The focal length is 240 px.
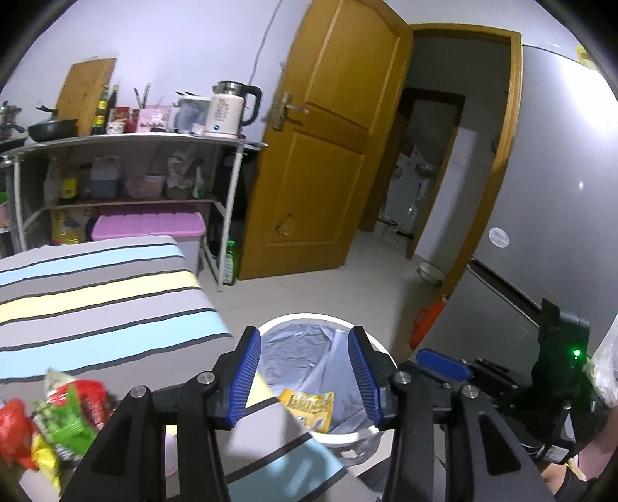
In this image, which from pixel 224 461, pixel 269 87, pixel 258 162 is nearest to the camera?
pixel 224 461

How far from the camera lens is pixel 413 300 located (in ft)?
5.452

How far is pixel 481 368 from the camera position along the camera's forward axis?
0.162 metres

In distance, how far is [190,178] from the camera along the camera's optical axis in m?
1.021

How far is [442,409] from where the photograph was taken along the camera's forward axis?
0.062m

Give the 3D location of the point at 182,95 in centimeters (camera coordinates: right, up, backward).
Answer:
(-54.6, 77.4, -73.0)

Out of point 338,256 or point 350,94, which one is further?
point 338,256

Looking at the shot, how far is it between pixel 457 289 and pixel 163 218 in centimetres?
118.6

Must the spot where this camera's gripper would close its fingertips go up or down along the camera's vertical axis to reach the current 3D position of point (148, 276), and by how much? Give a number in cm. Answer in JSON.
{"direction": "up", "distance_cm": 2.4}

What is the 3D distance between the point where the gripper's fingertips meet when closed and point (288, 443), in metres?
0.134

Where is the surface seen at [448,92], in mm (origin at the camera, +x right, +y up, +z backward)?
(1591, 1991, -1734)

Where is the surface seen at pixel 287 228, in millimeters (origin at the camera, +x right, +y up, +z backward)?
(-100, 224, -1277)

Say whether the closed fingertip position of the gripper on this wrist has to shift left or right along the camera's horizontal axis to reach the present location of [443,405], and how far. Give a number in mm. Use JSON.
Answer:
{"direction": "right", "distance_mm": 48}

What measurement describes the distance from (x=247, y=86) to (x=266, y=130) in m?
0.249

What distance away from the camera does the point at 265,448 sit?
0.542 ft

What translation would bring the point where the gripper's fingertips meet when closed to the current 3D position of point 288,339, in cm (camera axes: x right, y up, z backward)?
(-3.2, -9.0, -28.7)

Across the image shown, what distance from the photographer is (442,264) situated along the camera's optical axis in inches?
88.03

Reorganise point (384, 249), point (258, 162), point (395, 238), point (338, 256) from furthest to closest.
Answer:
point (395, 238), point (384, 249), point (338, 256), point (258, 162)

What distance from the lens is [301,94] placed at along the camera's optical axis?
87.5 centimetres

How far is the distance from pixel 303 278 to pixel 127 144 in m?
1.314

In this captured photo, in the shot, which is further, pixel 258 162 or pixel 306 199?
pixel 306 199

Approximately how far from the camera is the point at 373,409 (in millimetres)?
69

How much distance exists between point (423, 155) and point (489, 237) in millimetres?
3270

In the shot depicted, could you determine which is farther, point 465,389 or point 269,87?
point 269,87

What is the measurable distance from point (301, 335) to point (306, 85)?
1.067 meters

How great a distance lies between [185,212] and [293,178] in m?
0.567

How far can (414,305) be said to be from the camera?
159.0 cm
